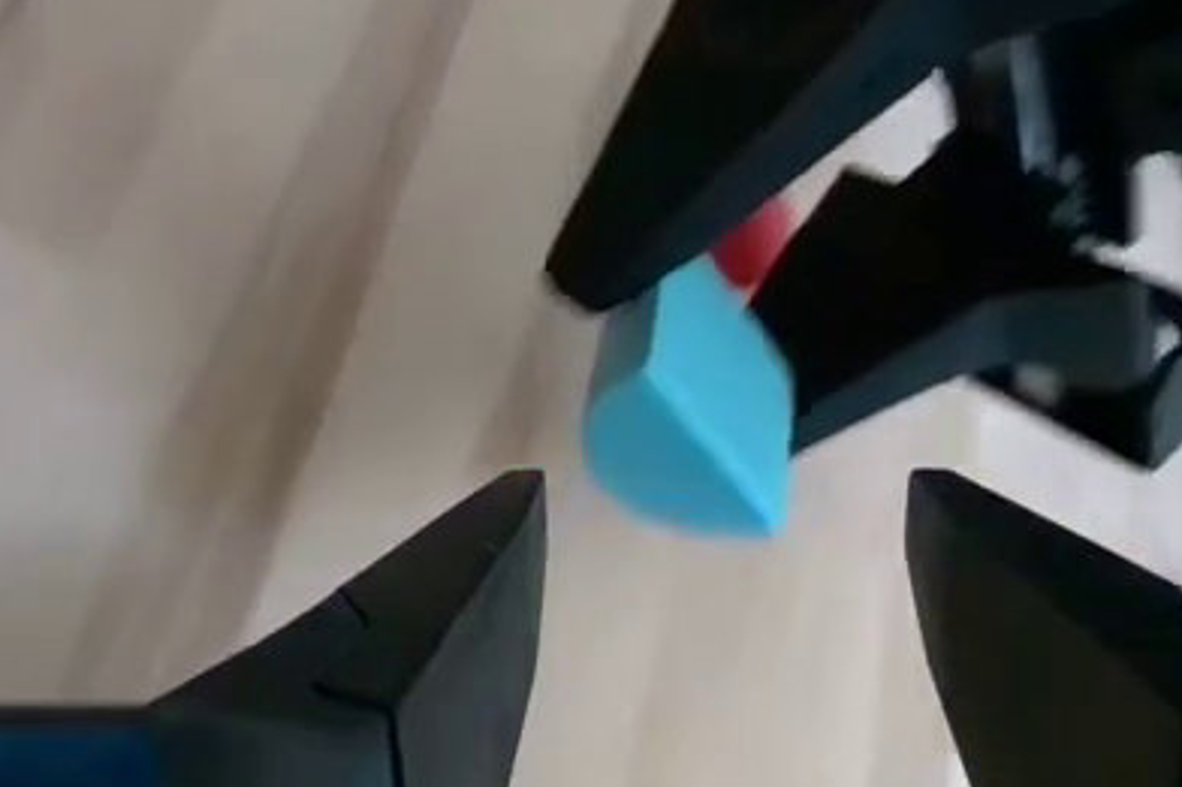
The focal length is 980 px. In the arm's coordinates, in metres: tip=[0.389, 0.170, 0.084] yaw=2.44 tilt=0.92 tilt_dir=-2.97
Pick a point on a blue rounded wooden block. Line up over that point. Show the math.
Blue rounded wooden block: pixel (688, 405)
Spot straight below the gripper: (341, 553)
Gap right in the image ≈ 0.002 m
Gap up in the image ≈ 0.013 m
Image right, in the arm's axes = (cos(yaw), sin(yaw)) = (cos(2.44), sin(2.44)) = (-0.764, 0.645)
Image up, in the arm's axes = (-sin(yaw), cos(yaw)) = (-0.645, -0.764)
Move = gap right × image right + gap up × image up = 0.002 × (-0.764, 0.645) + 0.013 × (-0.645, -0.764) = (-0.010, -0.009) m
Goal = tip + move = (0.389, 0.170) + (-0.010, -0.009) = (0.379, 0.161) m
Distance to move = √((-0.010)² + (-0.009)²) = 0.013 m
Lined up already (within 0.02 m)? 0.013 < 0.02, so yes
